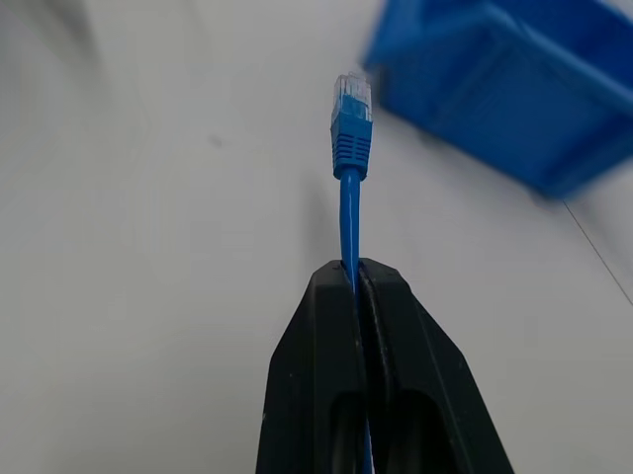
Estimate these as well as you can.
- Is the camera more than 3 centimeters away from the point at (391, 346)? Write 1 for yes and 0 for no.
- 1
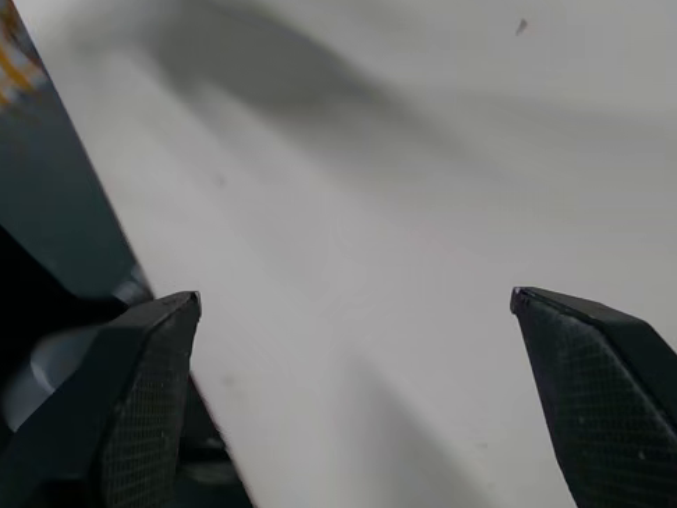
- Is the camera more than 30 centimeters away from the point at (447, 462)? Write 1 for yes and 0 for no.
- 0
